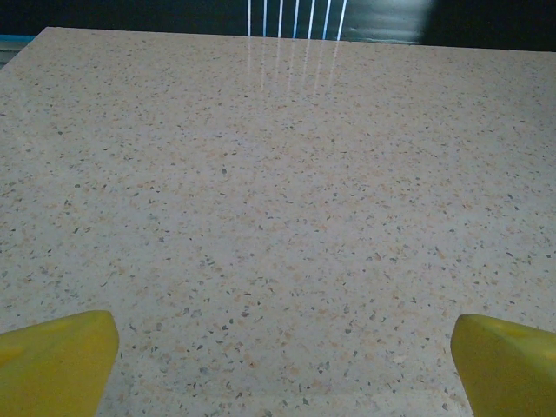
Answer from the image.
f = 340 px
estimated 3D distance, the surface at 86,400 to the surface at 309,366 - 10 cm
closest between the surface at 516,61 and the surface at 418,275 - The surface at 418,275
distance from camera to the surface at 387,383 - 16 cm
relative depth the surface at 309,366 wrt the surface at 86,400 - 8 cm
